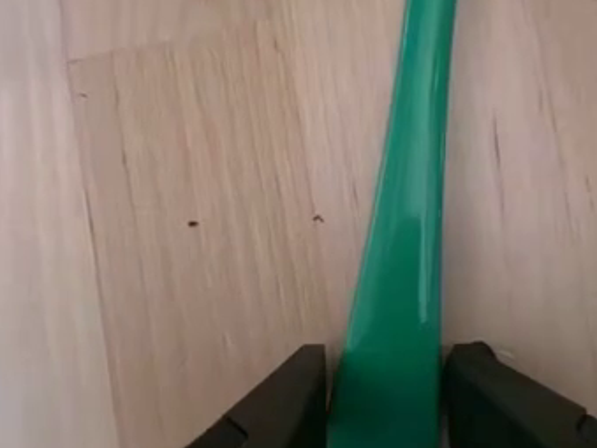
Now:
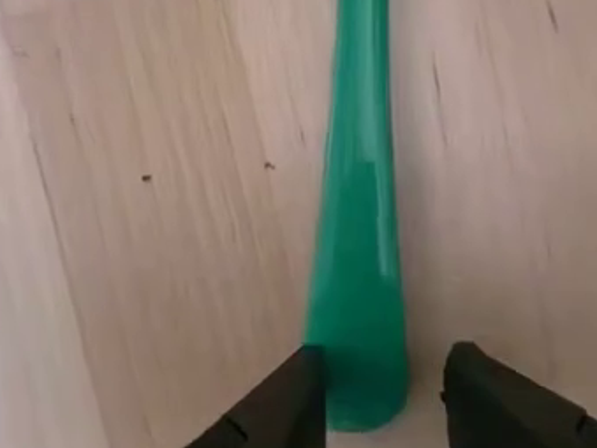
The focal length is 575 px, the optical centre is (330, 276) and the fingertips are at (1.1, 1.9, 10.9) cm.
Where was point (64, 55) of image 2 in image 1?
[122, 99]
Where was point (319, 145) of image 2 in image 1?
[369, 196]
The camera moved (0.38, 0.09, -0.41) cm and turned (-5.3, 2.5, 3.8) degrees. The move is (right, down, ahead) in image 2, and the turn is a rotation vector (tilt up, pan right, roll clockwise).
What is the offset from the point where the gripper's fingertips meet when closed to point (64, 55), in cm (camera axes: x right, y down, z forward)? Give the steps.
In image 1: (122, 99)
Lens distortion: small
With the camera's turn undone = (122, 99) rotated by (5.3, -2.5, -3.8) degrees = (72, 51)
Parallax in x = 72 - 64 = 8 px, too small to triangulate
Depth ≈ 11.8 cm
Right of the camera = (x - centre x) · depth / focal length = (64 - 330) · 11.8 / 575 = -5.5 cm
Down from the camera = (y - centre y) · depth / focal length = (55 - 276) · 11.8 / 575 = -4.5 cm
From the fingertips = (right, down, depth) - fingertips = (-5.5, -4.5, 11.8) - (1.1, 1.9, 10.9) = (-6.6, -6.4, 0.9) cm
Would closing now pinch that exact spot? no
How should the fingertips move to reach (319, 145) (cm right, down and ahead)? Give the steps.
In image 1: (369, 196)
Lens distortion: small
With the camera's turn undone = (369, 196) rotated by (5.3, -2.5, -3.8) degrees = (337, 140)
Parallax in x = 337 - 319 = 18 px
Pixels from centre = 337 - 330 = 7 px
Depth = (focal length · move right - pixels from centre · move ahead) / parallax = (575 · 0.38 - 7 · (-0.41)) / 18 = (218.5 - (-2.87)) / 18 = 221.37 / 18 = 12.3 cm
Right of the camera = (x - centre x) · depth / focal length = (319 - 330) · 12.3 / 575 = -0.2 cm
Down from the camera = (y - centre y) · depth / focal length = (145 - 276) · 12.3 / 575 = -2.8 cm
From the fingertips = (right, down, depth) - fingertips = (-0.2, -2.8, 12.3) - (1.1, 1.9, 10.9) = (-1.3, -4.7, 1.4) cm
Would closing now pinch that exact spot? no
